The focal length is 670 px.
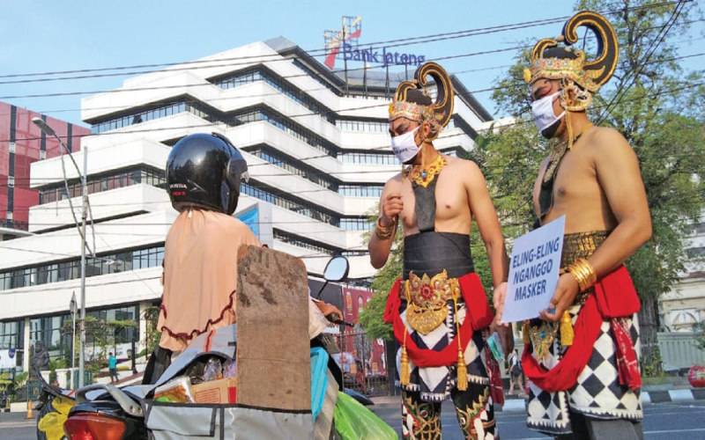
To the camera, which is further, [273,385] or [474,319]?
[474,319]

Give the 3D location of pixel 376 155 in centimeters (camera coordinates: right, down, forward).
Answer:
(270, -721, 7475)

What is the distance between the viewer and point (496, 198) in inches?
1063

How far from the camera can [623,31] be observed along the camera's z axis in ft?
78.4

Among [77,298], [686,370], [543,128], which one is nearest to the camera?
[543,128]

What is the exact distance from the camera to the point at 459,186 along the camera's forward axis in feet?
12.5

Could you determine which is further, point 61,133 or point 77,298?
point 61,133

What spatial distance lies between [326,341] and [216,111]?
2349 inches

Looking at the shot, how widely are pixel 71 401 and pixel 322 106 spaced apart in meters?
68.1

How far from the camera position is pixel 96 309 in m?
51.6

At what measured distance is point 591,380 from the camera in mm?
2658

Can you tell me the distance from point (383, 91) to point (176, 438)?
3030 inches

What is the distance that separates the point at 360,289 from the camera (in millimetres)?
44125

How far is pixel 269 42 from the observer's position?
68.9 metres

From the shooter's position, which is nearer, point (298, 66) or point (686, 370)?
point (686, 370)

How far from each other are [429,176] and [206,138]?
1.28 m

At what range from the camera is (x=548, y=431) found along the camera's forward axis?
279 cm

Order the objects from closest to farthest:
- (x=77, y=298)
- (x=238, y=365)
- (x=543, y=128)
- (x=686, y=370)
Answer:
(x=238, y=365), (x=543, y=128), (x=686, y=370), (x=77, y=298)

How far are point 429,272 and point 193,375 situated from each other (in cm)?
140

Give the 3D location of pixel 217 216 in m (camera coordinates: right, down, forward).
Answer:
(-0.69, -0.02, 3.42)

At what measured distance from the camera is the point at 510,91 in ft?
87.0

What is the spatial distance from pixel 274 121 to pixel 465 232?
60222mm

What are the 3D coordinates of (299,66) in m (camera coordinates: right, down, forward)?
(-5.45, -15.72, 68.69)
